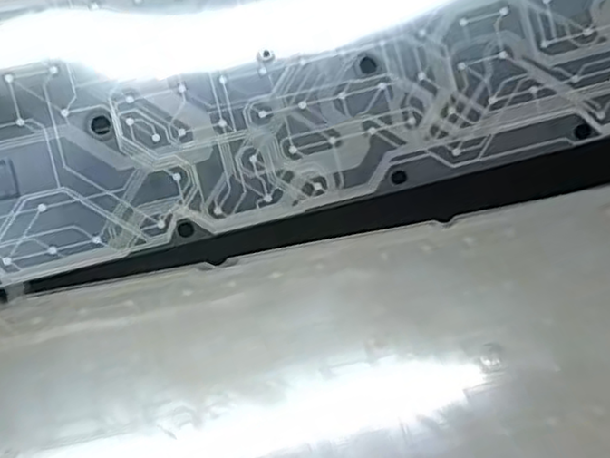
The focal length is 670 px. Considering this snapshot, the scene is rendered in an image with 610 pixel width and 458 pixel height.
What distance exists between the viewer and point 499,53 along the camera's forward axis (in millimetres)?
318

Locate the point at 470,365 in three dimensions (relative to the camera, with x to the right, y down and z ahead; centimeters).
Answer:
(6.5, 5.4, 27.0)

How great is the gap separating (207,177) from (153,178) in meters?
0.024

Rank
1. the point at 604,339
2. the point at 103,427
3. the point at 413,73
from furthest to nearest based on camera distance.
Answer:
the point at 413,73, the point at 604,339, the point at 103,427

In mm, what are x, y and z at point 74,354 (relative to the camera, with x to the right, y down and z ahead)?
(-93, 50, 261)

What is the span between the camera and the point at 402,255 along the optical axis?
29.2cm

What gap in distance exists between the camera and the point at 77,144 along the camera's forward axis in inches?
11.31

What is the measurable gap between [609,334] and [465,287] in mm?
59

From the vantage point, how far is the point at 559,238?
0.300 meters

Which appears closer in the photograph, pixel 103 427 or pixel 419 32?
pixel 103 427

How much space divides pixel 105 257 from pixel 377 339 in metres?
0.122

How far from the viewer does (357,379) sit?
26.5 centimetres

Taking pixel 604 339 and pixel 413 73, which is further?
pixel 413 73

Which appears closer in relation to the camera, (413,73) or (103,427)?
(103,427)

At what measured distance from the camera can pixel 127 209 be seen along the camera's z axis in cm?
29.1

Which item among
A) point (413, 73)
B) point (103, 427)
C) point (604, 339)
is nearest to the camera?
point (103, 427)

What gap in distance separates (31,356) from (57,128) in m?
0.099

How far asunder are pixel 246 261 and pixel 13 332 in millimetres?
100

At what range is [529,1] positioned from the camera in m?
0.316

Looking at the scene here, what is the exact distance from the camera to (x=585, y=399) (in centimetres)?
26.8

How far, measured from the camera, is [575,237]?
0.300m

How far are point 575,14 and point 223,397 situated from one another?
0.761ft

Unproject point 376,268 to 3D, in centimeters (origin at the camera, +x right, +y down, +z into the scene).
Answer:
(3.0, 1.7, 28.8)
